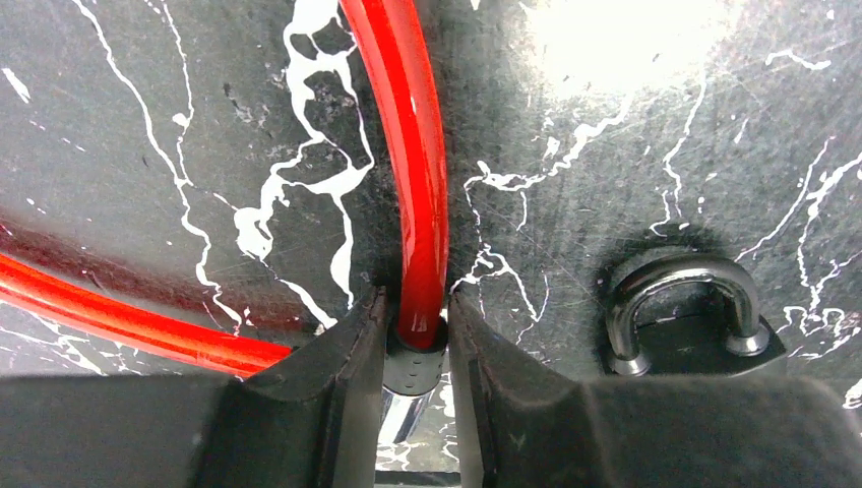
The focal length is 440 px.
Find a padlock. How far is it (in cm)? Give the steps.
Pixel: (728, 345)
Edge pixels: (606, 314), (759, 314)
Size in the image = 759 - 606 = 153 px
True size ≈ 4.3 cm
Distance from the camera = focal length × true size / size in the image = 440 × 4.3 / 153 = 12.4 cm
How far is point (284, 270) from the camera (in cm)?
14.3
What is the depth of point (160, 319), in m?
0.154
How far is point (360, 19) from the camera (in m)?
0.085
